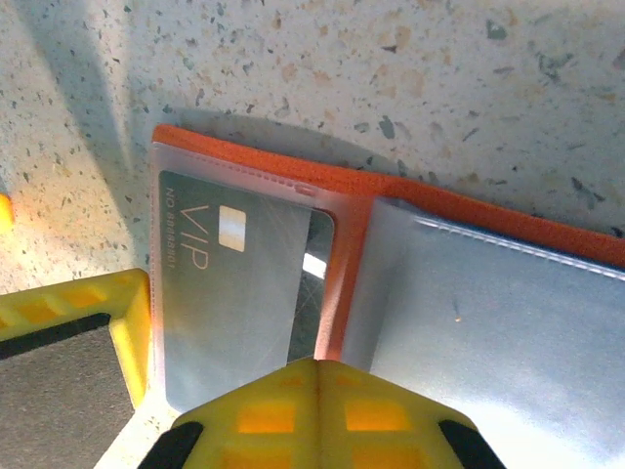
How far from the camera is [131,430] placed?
0.177 m

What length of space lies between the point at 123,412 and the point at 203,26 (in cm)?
10.7

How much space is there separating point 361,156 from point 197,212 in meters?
0.046

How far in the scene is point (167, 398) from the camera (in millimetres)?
135

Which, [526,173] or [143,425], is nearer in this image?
[526,173]

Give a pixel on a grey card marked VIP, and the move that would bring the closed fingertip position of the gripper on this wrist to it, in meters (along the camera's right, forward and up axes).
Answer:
[229, 283], offset (-0.024, 0.011, 0.022)

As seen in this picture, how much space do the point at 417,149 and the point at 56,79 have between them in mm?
129

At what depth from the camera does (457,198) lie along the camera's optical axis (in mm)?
77

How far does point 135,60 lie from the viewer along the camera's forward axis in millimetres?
113

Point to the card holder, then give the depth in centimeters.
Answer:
[354, 234], 8.5 centimeters

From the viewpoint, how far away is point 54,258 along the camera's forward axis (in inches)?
6.55

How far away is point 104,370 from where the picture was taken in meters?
0.096

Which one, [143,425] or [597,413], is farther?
[143,425]

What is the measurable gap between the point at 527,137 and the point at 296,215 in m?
0.050

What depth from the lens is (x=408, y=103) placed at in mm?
81

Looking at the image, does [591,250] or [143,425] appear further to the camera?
[143,425]

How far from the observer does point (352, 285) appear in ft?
0.289

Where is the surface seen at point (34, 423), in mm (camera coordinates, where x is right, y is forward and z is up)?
(-61, 83, -40)

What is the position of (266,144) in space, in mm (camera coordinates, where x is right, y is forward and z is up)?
(-13, 100, 25)
